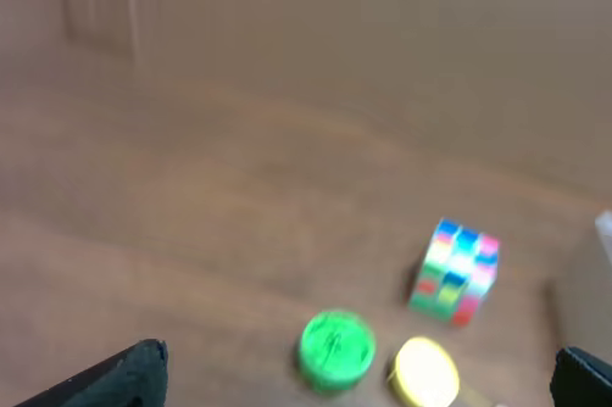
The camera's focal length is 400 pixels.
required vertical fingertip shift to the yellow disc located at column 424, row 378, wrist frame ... down 150 mm
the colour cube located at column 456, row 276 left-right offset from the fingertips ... right 75 mm
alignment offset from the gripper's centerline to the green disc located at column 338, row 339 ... left 17 mm, then down 125 mm
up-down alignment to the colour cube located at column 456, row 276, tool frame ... down 107 mm
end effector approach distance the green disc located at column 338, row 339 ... 142 mm
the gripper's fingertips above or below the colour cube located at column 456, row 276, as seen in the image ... below
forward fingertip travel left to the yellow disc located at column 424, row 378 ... 131 mm
